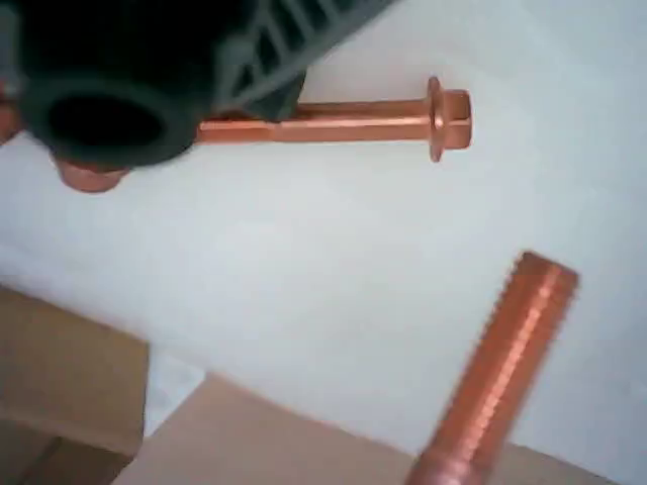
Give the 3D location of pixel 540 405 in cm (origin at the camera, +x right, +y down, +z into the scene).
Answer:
(9.8, 7.5, 20.3)

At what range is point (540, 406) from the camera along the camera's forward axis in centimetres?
20.3

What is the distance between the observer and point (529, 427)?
20.4 cm

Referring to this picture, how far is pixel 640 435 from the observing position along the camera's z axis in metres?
0.193

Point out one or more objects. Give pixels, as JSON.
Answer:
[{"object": "black sleeve", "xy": [102, 119]}]

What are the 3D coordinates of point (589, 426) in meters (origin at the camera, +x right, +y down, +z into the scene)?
(0.118, 0.083, 0.199)

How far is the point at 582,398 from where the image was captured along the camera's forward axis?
19.9 centimetres

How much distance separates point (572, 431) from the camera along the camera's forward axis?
200 mm

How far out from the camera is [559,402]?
20.1 centimetres

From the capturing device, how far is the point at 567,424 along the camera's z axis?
0.201 meters

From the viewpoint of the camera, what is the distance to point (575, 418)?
20.0 centimetres
